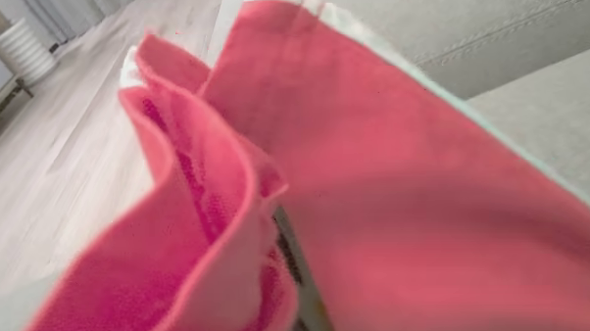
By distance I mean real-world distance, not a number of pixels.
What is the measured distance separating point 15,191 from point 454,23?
5.688 feet

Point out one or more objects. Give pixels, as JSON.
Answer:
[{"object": "shorts", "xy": [395, 254]}]

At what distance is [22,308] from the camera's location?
348mm

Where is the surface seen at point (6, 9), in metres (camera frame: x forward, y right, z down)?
(3.193, -2.018, -1.102)

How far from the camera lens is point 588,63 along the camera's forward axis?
0.275 m

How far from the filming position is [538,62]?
39.2cm

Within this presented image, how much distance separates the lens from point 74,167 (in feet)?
5.105

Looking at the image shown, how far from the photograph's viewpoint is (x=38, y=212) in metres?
1.428

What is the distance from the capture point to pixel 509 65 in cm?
39.7

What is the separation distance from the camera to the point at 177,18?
236.0cm

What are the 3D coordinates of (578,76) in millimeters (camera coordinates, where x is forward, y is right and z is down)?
(265, 145, -46)

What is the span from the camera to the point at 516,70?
0.396 metres
